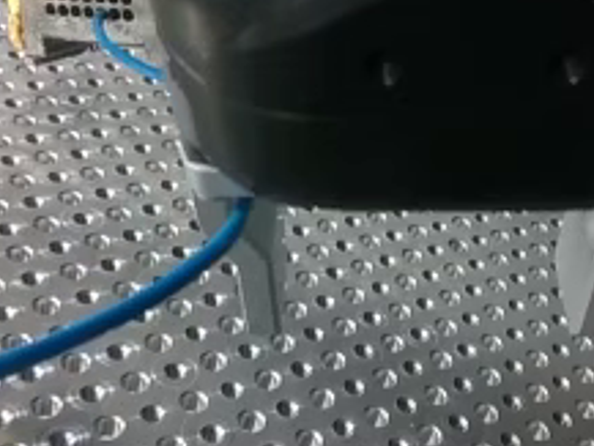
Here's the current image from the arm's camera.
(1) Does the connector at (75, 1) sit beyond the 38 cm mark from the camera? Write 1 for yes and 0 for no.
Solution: 0
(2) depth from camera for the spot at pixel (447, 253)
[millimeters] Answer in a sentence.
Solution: Measured from the camera, the spot at pixel (447, 253) is 375 mm away.
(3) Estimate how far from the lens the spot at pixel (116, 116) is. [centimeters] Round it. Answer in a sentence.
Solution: Looking through the camera, the spot at pixel (116, 116) is about 40 cm away.
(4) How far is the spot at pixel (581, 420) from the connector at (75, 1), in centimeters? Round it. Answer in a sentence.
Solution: The Euclidean distance from the spot at pixel (581, 420) to the connector at (75, 1) measures 23 cm.
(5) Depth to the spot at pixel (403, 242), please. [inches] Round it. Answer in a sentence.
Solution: The distance between the lens and the spot at pixel (403, 242) is 15 in.
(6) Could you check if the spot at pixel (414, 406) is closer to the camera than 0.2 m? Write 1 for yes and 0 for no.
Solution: 0
